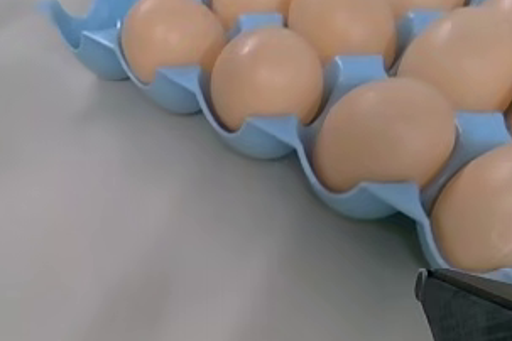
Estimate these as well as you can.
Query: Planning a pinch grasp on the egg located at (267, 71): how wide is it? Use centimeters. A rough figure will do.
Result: roughly 4 centimeters
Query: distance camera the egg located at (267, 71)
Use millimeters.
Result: 228 millimeters.
